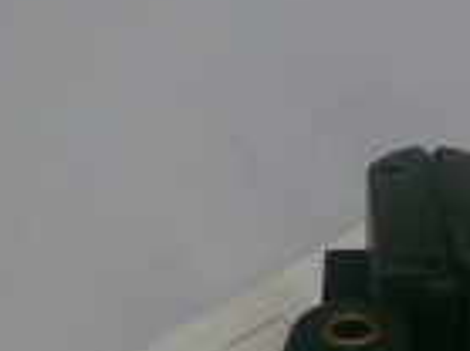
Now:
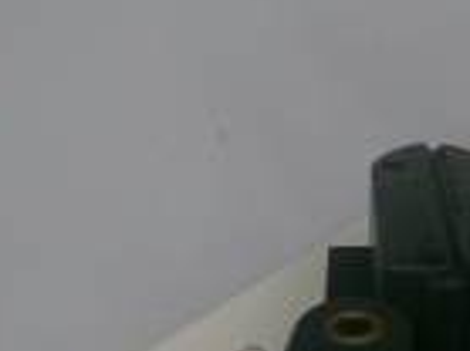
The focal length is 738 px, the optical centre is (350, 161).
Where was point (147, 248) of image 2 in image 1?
[164, 247]
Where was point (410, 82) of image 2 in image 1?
[396, 116]
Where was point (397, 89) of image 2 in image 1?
[384, 121]
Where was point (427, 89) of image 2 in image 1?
[411, 122]
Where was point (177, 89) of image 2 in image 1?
[193, 113]
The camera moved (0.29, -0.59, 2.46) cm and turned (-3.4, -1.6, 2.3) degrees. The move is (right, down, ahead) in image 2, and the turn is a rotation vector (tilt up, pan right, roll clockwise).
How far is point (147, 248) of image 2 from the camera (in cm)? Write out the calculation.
Match in image 1: (164, 247)
Lens distortion: small
Without the rotation = (164, 247) rotated by (3.4, 1.6, -2.3) degrees = (189, 209)
Parallax in x = 189 - 147 = 42 px
Pixels from centre = 189 - 350 = -161 px
Depth = (focal length * move right - pixels from centre * move ahead) / parallax = (738 * 0.29 - (-161) * 2.46) / 42 = (214.02 - (-396.06)) / 42 = 610.08 / 42 = 14.5 cm
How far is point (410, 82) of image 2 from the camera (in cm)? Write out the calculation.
Match in image 1: (396, 116)
Lens distortion: small
Without the rotation = (396, 116) rotated by (3.4, 1.6, -2.3) degrees = (414, 69)
Parallax in y = 69 - 82 = -13 px
Pixels from centre = 69 - 161 = -92 px
Depth = (focal length * move down - pixels from centre * move ahead) / parallax = (738 * (-0.59) - (-92) * 2.46) / (-13) = (-435.42 - (-226.32)) / (-13) = -209.1 / (-13) = 16.1 cm
